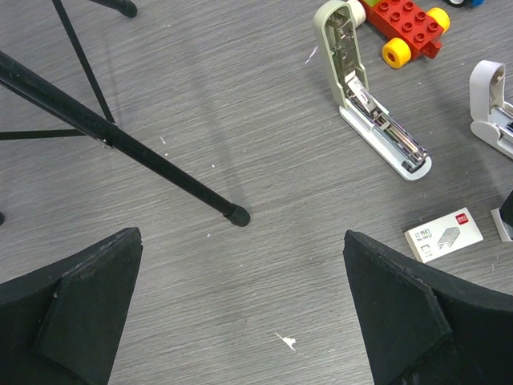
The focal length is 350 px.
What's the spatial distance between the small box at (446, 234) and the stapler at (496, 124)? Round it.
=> 11 cm
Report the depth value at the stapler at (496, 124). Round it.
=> 30 cm
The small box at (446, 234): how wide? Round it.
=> 3 cm
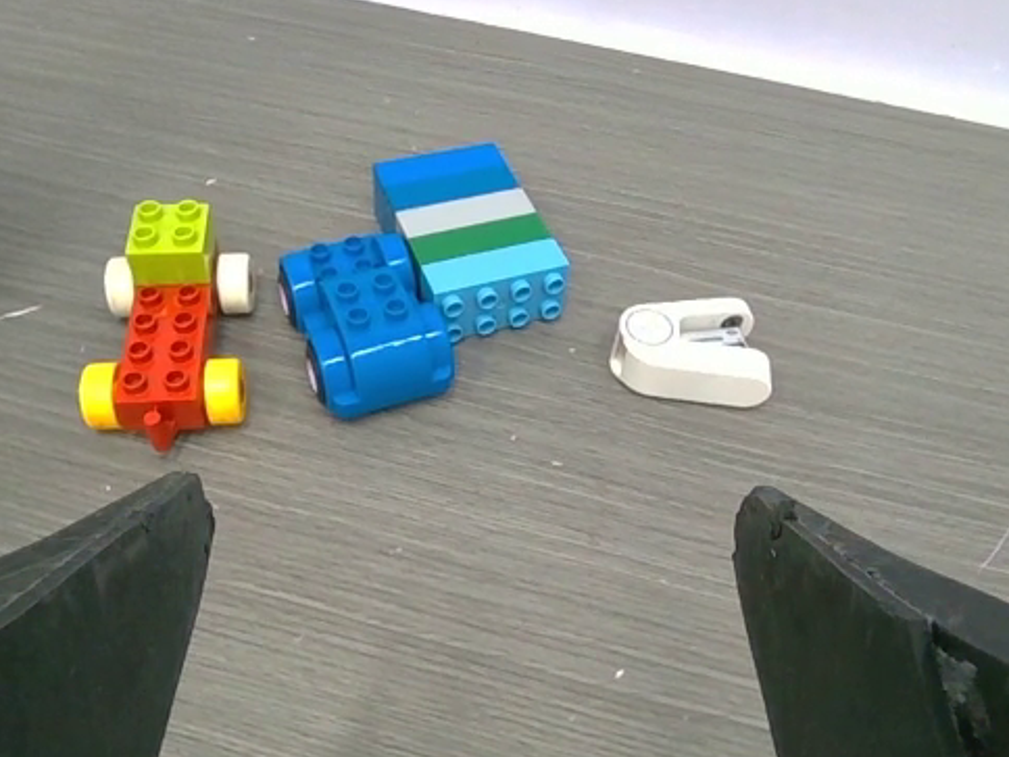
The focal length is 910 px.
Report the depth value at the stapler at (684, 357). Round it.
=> 38 cm
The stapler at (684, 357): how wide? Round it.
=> 4 cm
